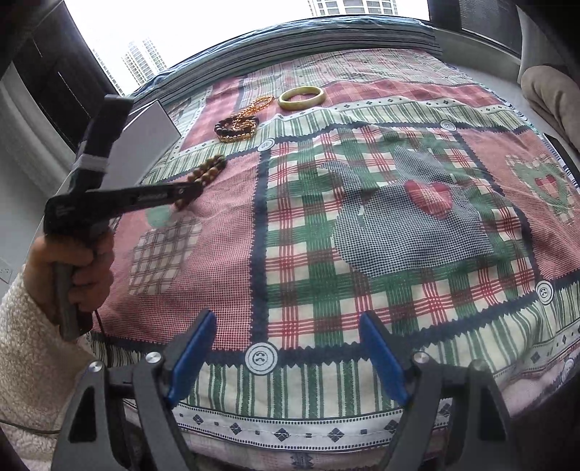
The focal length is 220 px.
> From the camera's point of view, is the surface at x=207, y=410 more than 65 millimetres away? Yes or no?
Yes.
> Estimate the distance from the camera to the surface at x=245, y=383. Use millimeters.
129
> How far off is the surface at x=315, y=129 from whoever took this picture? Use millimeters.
243
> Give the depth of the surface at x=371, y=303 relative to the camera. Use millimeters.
135
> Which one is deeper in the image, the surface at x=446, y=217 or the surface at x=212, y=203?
surface at x=212, y=203
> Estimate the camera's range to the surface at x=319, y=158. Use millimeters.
211
